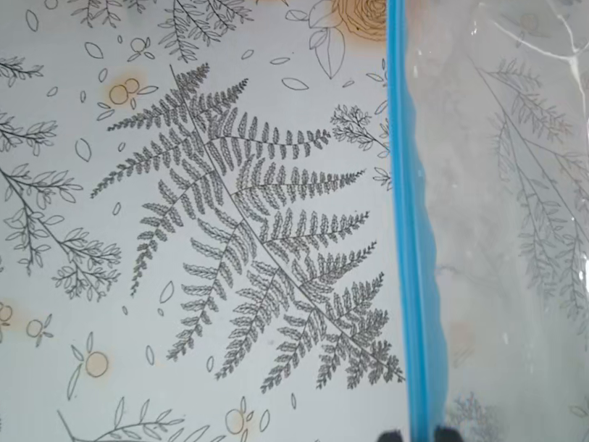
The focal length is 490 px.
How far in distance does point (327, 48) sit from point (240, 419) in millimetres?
154

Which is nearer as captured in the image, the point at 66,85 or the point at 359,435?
the point at 359,435

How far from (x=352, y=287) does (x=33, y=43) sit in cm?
17.9

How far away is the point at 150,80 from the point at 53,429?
0.443 ft

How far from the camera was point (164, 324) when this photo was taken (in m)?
0.214

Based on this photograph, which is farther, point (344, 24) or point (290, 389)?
point (344, 24)

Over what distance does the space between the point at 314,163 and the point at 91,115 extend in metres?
0.100

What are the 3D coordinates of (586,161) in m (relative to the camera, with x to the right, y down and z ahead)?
(0.136, -0.025, 0.202)

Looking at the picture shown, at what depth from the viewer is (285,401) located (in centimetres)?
20.0

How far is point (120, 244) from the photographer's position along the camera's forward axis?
0.224 meters

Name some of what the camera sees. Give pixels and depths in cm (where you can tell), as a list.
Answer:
- desk (85, 193): 23.1 cm
- zipper (406, 117)

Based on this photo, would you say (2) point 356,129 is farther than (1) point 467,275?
Yes

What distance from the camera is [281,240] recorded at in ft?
0.703

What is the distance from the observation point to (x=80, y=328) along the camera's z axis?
0.715 ft

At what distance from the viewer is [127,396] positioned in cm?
20.9

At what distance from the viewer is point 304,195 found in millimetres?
217

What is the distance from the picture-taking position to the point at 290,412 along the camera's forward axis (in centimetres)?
19.8

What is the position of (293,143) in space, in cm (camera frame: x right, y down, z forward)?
(0.2, -3.3, 22.4)
